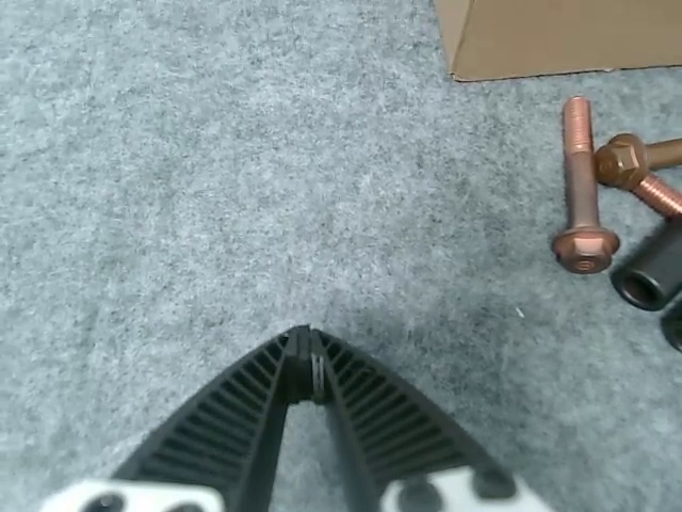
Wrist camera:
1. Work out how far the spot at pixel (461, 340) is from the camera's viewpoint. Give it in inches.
6.5 in
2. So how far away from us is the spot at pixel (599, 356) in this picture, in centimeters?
16.2 cm
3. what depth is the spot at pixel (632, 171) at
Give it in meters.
0.173 m
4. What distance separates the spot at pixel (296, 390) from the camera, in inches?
4.5 in
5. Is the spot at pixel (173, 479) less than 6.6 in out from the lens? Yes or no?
Yes
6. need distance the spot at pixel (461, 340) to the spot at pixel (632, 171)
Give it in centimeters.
8.7 cm
